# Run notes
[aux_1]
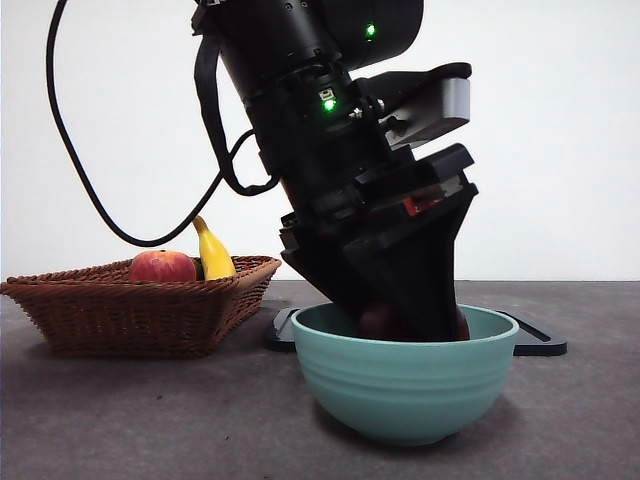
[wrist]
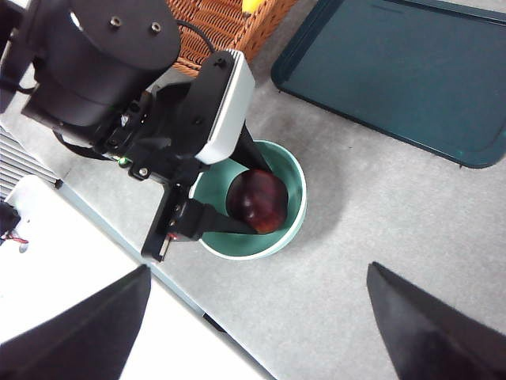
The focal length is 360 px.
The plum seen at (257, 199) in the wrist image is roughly 0.059m across.
